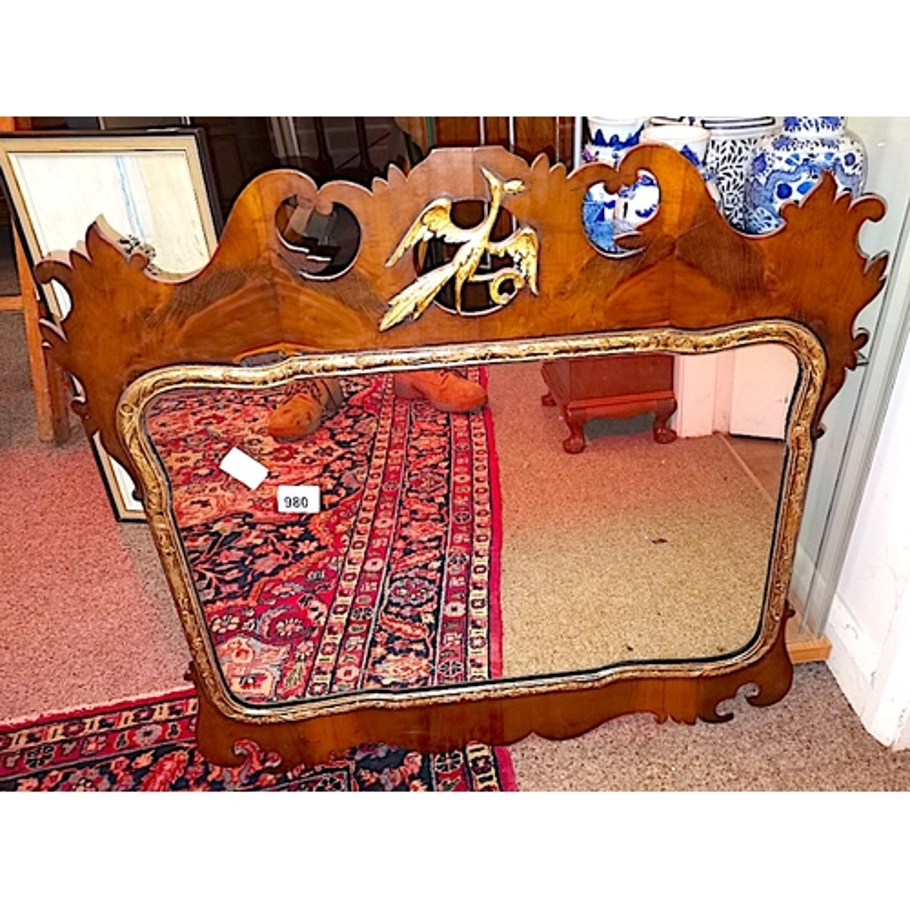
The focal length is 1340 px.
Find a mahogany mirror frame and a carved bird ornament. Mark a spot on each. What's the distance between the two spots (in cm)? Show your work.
Mahogany mirror frame: pixel (539, 321), depth ~ 128.5 cm
Carved bird ornament: pixel (465, 255), depth ~ 124.9 cm
Gap across the image ~ 9.2 cm
Depth gap = 128.5 - 124.9 = 3.6 cm
Distance = sqrt(gap across the image**2 + depth gap**2) = sqrt(9.2**2 + 3.6**2) = 9.9 cm
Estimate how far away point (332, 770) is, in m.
1.595
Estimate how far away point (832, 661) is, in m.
1.682
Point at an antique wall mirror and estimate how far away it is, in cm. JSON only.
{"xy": [474, 495], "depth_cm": 160.0}
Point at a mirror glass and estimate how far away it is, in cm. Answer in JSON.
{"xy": [477, 519], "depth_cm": 160.8}
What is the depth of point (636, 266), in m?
1.262
